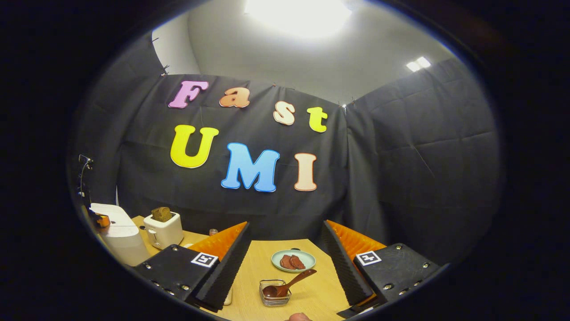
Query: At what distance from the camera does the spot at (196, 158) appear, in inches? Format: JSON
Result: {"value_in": 32}
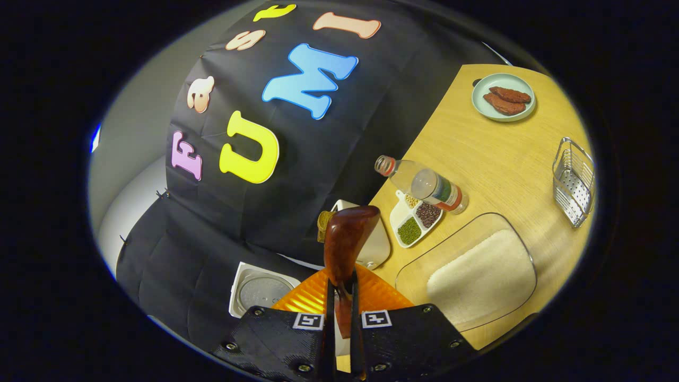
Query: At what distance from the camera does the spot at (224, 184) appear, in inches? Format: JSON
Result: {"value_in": 31}
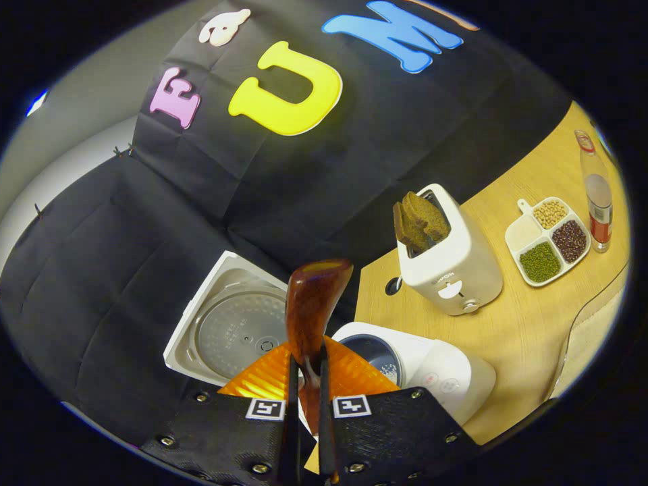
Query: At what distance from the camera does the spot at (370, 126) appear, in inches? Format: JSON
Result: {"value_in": 20}
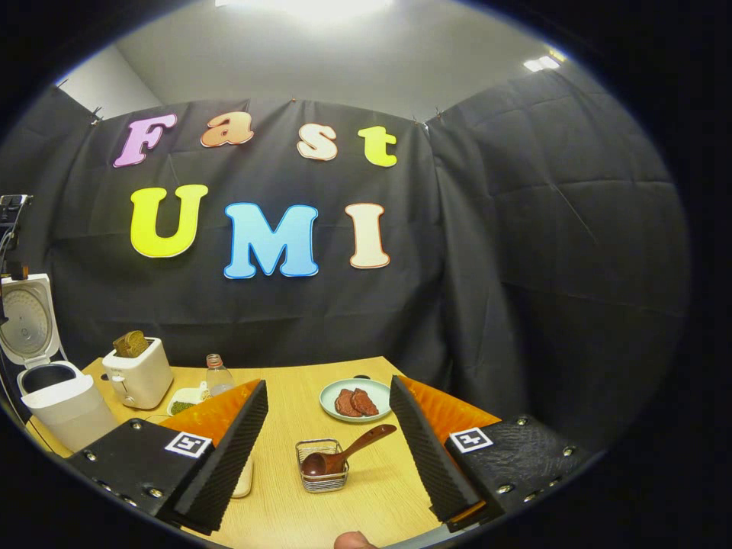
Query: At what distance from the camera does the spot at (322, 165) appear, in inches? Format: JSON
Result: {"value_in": 37}
